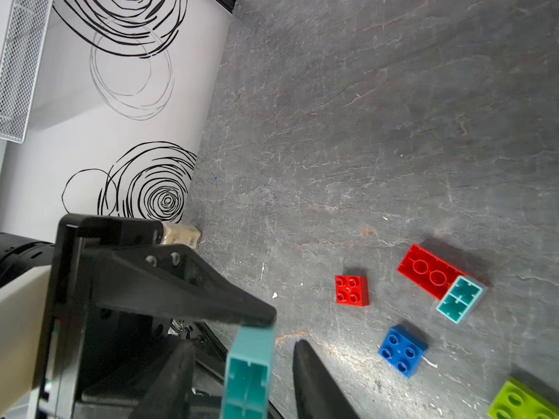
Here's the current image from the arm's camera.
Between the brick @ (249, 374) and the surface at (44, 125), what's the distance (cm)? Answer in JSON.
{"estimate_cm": 64.7}

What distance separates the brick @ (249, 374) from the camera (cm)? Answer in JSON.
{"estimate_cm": 8.5}

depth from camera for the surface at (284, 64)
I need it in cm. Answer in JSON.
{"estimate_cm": 47.9}

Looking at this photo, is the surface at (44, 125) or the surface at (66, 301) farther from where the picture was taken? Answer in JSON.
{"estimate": "surface at (44, 125)"}

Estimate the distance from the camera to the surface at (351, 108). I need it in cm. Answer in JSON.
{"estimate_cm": 37.4}

